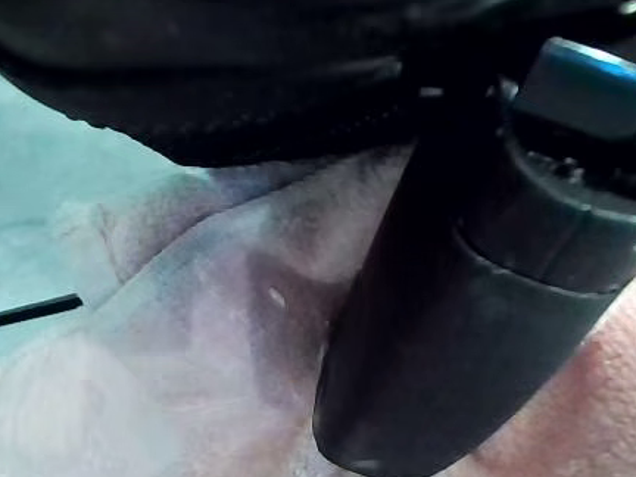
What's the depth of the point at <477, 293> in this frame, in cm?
Looks like 5.5 centimetres.
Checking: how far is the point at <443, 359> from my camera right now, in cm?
It's about 6.0 centimetres away.
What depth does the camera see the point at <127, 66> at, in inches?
I'd estimate 2.3 inches.
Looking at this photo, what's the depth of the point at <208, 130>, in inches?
I'd say 2.9 inches.
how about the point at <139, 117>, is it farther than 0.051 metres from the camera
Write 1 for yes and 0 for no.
1
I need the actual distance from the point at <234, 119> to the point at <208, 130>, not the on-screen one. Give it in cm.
About 0.6 centimetres, straight-line.
